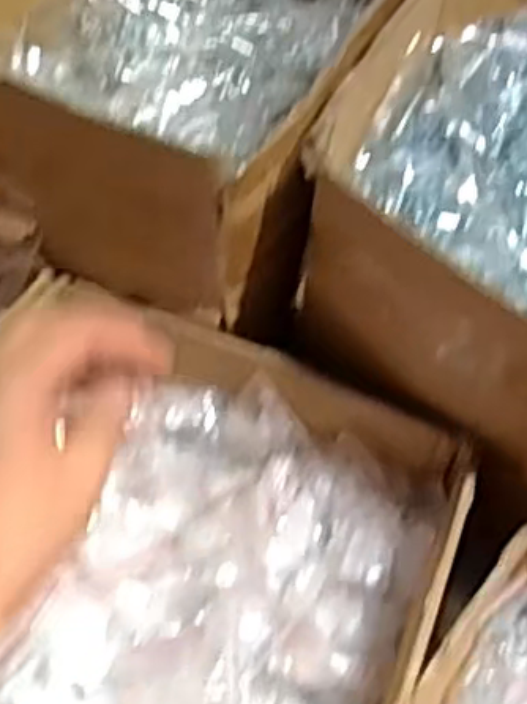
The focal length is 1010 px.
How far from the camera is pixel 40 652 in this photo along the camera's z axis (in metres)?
0.528

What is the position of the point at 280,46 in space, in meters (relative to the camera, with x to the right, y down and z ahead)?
(0.012, -0.213, 0.697)

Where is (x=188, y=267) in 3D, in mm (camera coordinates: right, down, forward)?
(-40, -46, 544)

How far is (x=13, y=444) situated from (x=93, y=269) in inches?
7.99

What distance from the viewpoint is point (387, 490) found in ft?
1.926

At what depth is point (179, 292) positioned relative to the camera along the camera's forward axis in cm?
55.8

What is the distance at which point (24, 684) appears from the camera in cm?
52.1

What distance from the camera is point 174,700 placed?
52.0 cm

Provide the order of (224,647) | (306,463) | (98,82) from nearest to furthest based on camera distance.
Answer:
(224,647), (306,463), (98,82)

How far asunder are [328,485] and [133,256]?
0.170 metres

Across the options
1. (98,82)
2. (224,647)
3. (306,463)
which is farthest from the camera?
(98,82)

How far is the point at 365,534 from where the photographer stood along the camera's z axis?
57.1 centimetres

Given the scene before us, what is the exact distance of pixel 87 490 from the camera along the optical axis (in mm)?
402

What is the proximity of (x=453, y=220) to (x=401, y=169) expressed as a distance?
0.044 m

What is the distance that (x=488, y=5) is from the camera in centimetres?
62.2

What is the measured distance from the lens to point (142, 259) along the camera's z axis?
559mm

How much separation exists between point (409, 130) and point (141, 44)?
0.732 feet

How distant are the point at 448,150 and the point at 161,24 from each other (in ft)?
0.804

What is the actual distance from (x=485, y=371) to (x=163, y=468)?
19.5 centimetres

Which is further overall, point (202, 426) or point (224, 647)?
point (202, 426)

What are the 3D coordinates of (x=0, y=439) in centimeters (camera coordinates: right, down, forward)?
(-10.0, 3.3, 39.1)

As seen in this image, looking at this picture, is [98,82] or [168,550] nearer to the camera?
[168,550]

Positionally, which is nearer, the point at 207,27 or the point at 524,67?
the point at 524,67
